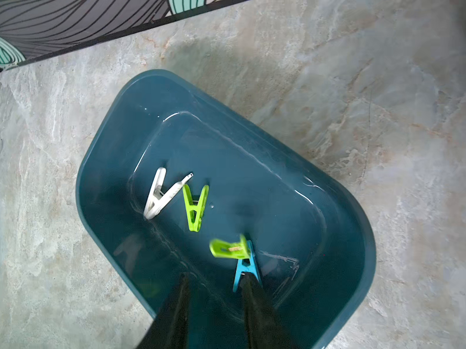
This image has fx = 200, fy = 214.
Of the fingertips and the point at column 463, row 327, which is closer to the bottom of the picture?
the point at column 463, row 327
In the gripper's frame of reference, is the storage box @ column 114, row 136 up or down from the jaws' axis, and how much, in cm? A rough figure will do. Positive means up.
2
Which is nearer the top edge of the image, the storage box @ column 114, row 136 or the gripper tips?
the storage box @ column 114, row 136
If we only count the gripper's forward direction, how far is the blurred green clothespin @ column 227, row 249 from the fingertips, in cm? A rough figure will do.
8
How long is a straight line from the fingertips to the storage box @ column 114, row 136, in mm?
192
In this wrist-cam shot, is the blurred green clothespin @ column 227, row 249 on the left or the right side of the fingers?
right
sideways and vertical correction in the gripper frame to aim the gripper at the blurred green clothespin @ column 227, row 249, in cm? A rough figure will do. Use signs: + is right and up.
[2, -7]
